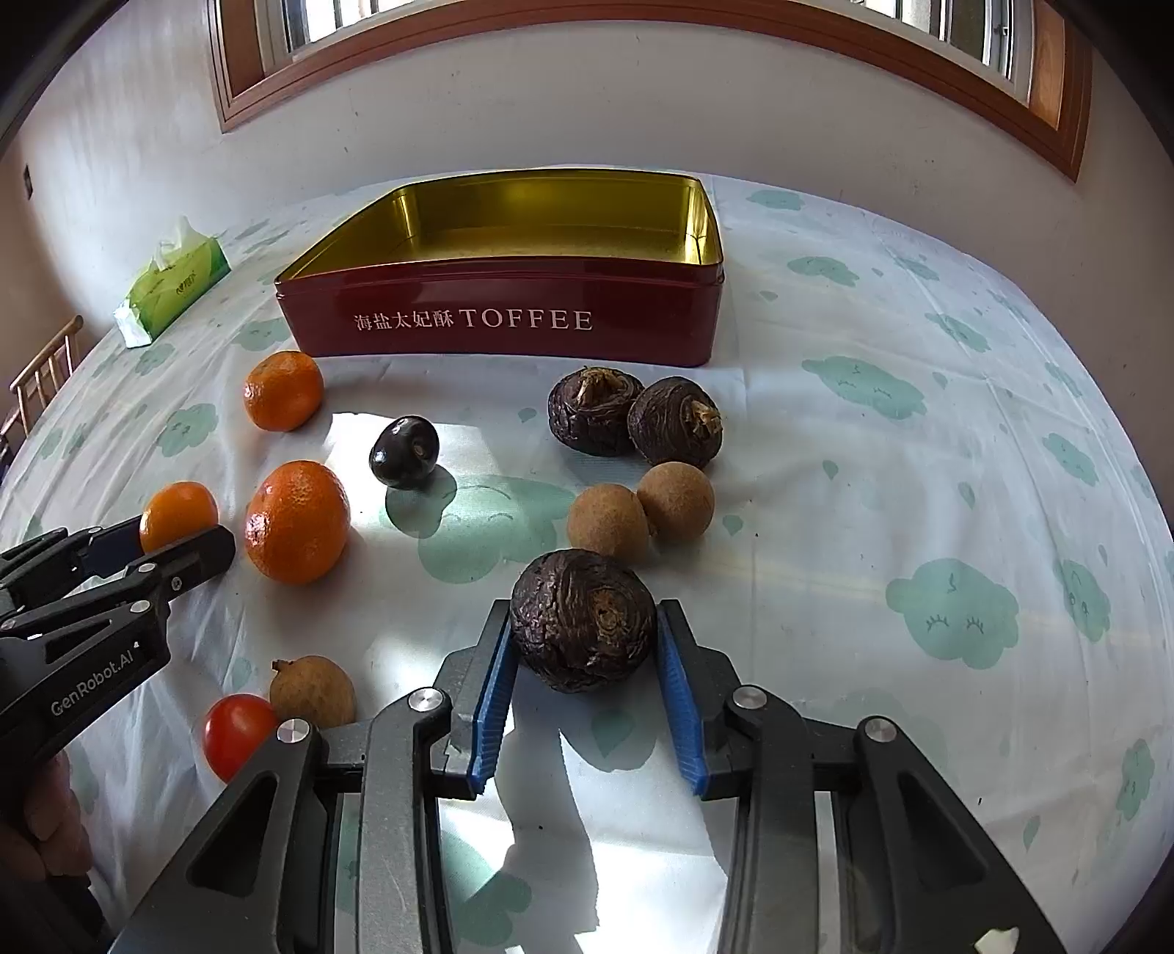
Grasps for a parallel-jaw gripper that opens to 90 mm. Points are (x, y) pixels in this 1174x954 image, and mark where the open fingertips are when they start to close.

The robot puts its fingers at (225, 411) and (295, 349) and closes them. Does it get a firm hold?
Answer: No

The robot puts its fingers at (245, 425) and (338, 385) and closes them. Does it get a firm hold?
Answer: Yes

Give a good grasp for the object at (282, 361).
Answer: [[243, 426], [340, 381]]

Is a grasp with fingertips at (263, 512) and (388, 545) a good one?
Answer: Yes

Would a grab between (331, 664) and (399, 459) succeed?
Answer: No

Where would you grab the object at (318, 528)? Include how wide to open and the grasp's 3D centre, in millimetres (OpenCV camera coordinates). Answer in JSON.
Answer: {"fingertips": [[254, 605], [373, 478]], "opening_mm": 65, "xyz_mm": [-95, 15, 137]}

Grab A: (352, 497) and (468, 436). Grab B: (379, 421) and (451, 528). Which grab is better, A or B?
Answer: B

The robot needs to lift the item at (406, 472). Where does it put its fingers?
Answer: [[344, 467], [484, 466]]

